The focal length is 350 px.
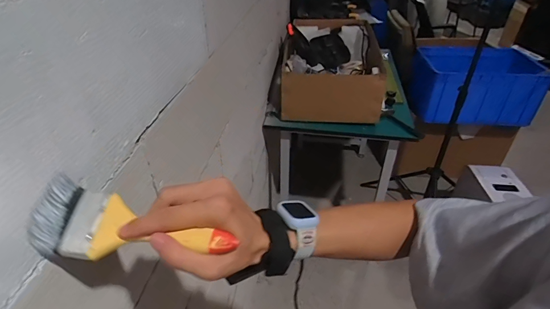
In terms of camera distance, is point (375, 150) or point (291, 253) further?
point (375, 150)

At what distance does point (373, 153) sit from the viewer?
2.387m

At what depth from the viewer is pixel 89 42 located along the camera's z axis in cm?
34.3

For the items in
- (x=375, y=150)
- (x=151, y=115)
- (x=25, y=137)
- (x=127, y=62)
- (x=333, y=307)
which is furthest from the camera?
(x=375, y=150)

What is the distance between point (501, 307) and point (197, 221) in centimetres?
26.3

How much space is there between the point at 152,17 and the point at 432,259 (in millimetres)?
452

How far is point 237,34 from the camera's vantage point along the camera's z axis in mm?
1011

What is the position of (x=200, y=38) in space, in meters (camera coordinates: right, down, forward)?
(-0.136, -0.211, 0.634)

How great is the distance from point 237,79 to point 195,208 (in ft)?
2.898

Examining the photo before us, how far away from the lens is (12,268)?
11.02 inches

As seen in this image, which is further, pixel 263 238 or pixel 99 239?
pixel 263 238

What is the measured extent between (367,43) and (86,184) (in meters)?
1.446

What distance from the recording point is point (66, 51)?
316 millimetres

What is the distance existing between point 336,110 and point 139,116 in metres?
0.955

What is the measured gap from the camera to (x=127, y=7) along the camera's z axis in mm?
407

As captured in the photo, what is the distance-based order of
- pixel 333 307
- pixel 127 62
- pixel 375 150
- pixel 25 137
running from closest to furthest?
pixel 25 137 < pixel 127 62 < pixel 333 307 < pixel 375 150

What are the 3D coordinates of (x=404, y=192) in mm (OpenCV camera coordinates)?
(768, 228, 2059)

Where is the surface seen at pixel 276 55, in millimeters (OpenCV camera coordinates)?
(6, -417, 1468)

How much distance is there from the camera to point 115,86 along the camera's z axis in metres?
0.393

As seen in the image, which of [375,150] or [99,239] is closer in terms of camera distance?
[99,239]

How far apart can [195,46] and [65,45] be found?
1.052ft

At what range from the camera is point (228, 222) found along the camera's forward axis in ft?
0.948

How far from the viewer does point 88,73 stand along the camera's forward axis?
34.6 cm
